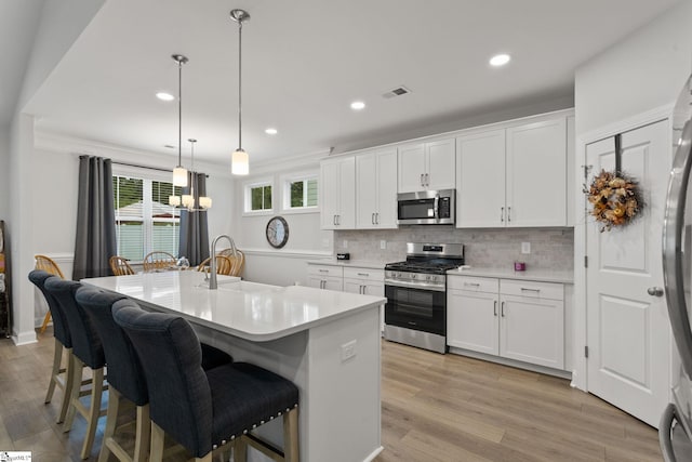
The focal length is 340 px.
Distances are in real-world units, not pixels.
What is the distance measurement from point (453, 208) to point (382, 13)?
7.49 ft

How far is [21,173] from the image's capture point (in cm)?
394

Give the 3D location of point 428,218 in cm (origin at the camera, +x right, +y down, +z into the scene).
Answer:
(98, -15, 408)

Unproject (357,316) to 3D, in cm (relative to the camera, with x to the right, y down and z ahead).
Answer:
(6, 46, 186)

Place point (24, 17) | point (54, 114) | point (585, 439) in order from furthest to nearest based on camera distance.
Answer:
point (54, 114) > point (24, 17) > point (585, 439)

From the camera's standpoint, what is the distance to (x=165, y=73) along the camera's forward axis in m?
2.94

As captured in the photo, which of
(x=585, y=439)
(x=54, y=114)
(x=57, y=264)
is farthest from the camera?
(x=57, y=264)

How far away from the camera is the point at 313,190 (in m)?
6.09

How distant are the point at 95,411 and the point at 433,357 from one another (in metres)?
2.90

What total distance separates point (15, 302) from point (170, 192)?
273 centimetres

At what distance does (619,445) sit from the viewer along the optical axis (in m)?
2.12

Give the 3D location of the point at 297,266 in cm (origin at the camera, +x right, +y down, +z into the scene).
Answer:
(-85, 63, 607)

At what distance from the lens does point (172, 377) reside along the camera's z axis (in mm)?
1268

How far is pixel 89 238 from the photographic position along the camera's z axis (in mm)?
5059

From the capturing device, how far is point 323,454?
5.40 ft

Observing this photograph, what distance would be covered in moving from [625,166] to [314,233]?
429cm

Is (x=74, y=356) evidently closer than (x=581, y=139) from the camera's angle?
Yes

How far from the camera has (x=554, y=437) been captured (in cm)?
221

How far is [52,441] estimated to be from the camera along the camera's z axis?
216 cm

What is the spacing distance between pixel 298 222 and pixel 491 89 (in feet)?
12.5

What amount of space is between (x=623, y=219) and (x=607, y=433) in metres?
1.44

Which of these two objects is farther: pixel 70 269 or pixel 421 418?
pixel 70 269

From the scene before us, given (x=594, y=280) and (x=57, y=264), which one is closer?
(x=594, y=280)
